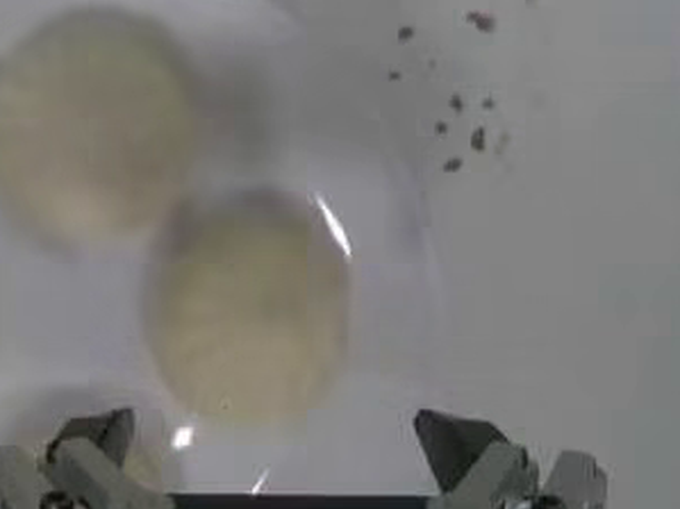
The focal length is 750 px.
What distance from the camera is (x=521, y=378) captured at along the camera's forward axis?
37.2 centimetres

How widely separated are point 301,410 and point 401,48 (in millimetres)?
166

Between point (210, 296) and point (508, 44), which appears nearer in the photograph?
point (210, 296)

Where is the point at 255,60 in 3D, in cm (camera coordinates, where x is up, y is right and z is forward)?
(7.6, -3.4, 29.4)

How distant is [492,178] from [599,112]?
0.08 meters

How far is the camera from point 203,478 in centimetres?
29.7

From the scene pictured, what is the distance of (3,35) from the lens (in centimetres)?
26.0

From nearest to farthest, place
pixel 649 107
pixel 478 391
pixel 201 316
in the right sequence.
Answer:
pixel 201 316 < pixel 478 391 < pixel 649 107

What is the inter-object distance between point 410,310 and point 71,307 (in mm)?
141

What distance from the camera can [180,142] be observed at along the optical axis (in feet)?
0.95

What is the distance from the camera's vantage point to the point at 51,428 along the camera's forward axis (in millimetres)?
273

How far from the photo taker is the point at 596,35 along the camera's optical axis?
397 mm

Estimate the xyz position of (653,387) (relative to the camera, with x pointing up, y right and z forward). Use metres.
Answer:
(-0.070, 0.162, 0.414)

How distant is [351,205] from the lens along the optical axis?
0.32 m

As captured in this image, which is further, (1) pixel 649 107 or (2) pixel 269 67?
(1) pixel 649 107

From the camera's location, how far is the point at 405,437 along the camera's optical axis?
1.084 ft

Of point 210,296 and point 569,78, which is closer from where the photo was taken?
point 210,296

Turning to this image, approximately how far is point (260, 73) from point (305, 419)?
0.467ft

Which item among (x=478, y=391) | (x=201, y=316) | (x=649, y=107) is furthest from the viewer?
(x=649, y=107)

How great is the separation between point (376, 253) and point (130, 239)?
0.336 feet

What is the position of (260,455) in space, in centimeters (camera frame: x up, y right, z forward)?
(-8.3, -3.3, 30.7)

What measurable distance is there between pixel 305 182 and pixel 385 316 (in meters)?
0.07

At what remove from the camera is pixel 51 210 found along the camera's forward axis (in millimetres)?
271
